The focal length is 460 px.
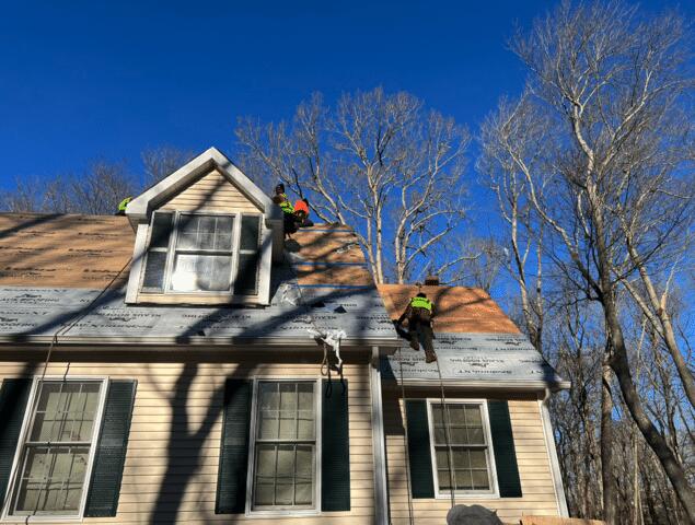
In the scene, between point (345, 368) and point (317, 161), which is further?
point (317, 161)

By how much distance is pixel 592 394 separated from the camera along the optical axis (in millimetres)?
23734

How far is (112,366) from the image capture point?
6.56m

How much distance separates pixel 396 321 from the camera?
30.9 ft

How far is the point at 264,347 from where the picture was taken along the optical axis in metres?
6.62

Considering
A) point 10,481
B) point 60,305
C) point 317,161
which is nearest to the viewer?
point 10,481

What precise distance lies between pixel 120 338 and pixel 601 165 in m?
14.0

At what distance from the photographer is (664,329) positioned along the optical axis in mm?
14469

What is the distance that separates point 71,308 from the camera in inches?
279

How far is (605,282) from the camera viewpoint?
41.8ft

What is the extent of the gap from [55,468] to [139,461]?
1.07 meters

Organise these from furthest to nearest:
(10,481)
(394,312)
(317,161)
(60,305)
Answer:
(317,161) → (394,312) → (60,305) → (10,481)

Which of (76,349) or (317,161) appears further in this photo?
(317,161)

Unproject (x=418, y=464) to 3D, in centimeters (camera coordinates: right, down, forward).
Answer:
(114, 323, 734)

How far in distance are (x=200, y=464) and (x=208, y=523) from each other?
705 millimetres

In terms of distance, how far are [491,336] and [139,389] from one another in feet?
21.3

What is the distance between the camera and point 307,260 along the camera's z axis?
30.7 feet

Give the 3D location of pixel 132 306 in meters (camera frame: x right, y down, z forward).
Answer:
(-3.41, 0.71, 7.30)

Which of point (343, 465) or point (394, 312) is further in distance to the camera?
point (394, 312)

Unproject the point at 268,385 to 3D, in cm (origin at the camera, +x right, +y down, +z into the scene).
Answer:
(-115, 179, 667)

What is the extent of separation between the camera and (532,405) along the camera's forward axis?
8.12 metres

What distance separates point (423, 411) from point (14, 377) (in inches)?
241

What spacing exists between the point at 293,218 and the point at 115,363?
4512mm
